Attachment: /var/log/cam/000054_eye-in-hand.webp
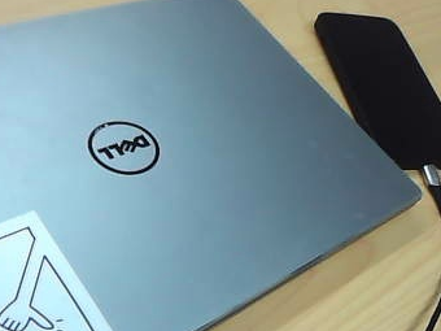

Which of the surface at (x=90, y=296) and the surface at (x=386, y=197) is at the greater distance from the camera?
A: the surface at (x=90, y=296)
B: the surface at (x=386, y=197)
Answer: B
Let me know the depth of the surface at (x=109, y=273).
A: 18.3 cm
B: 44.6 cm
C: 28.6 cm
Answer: C
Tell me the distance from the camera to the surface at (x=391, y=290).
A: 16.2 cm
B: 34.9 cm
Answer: B
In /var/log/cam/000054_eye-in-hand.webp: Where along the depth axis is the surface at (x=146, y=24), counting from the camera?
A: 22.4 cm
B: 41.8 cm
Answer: B
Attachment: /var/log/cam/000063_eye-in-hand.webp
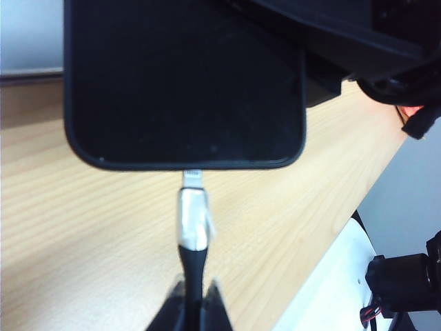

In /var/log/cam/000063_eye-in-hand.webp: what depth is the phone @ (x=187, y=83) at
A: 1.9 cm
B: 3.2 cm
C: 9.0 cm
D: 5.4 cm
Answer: C
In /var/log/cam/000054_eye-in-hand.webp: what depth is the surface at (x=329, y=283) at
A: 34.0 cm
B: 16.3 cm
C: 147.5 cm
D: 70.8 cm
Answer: A
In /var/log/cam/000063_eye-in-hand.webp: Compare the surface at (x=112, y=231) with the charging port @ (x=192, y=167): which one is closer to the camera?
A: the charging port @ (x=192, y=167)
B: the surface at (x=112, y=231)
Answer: A
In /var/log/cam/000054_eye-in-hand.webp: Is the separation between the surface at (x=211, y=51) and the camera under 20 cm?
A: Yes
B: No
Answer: B
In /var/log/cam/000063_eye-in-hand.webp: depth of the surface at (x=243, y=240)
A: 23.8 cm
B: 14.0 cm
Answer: A
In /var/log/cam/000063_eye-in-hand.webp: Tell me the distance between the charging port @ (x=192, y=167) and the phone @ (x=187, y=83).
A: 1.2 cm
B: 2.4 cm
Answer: B
